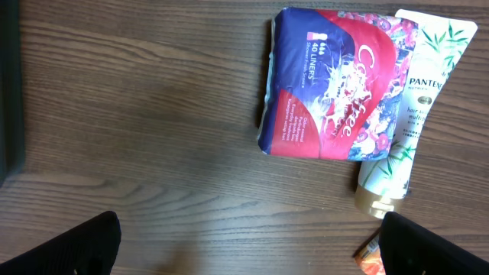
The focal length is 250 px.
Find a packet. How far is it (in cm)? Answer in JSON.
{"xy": [341, 53], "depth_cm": 20.8}
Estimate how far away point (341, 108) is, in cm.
22.0
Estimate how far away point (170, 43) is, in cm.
25.6
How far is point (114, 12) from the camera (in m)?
0.247
